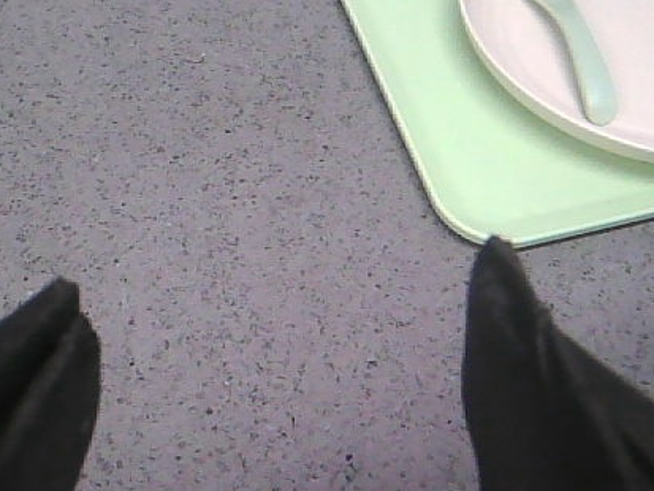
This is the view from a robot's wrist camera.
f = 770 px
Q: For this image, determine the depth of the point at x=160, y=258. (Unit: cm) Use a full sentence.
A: The point at x=160, y=258 is at a depth of 37 cm.
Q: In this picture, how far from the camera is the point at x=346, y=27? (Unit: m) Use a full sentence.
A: From where the picture was taken, the point at x=346, y=27 is about 0.45 m away.
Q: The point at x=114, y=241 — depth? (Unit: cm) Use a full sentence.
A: Seen from the camera, the point at x=114, y=241 lies at a depth of 37 cm.
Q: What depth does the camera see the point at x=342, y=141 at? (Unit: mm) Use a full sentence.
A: Measured from the camera, the point at x=342, y=141 is 408 mm away.
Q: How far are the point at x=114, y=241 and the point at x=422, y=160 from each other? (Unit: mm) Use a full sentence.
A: Between the point at x=114, y=241 and the point at x=422, y=160, the distance is 156 mm.
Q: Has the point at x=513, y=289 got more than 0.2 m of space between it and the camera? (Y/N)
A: N.
